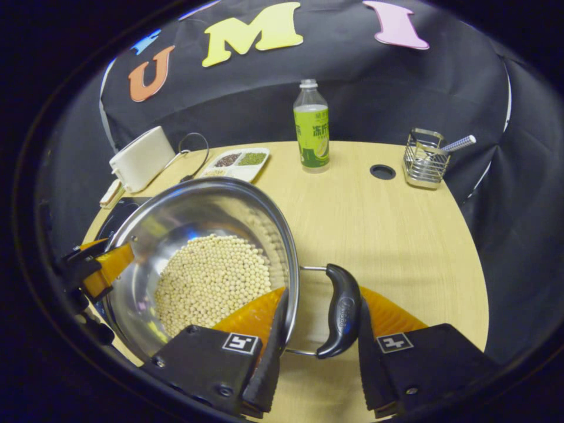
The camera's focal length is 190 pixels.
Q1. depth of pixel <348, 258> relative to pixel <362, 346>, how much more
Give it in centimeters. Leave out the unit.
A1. 17.6

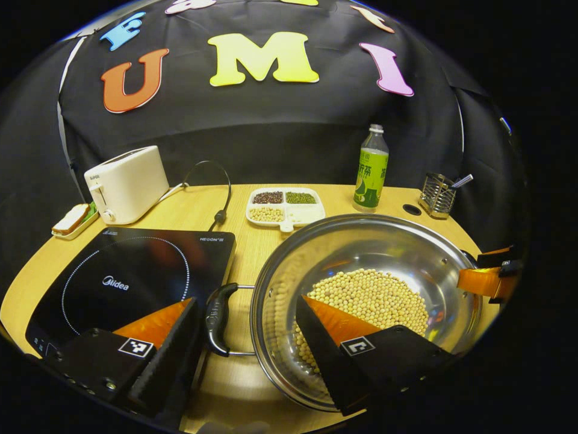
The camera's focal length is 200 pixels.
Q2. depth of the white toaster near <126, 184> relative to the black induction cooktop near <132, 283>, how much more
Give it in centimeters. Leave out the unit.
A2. 13.5

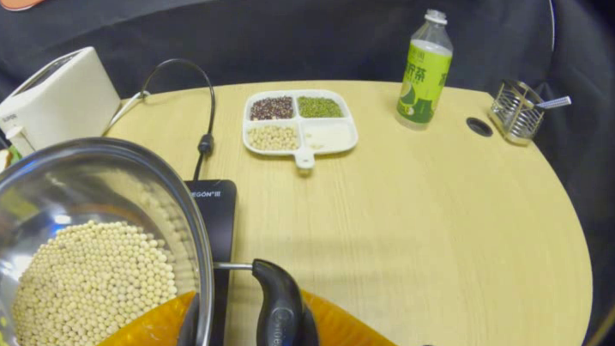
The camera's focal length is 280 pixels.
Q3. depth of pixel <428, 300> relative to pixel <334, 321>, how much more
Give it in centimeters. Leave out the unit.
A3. 12.2

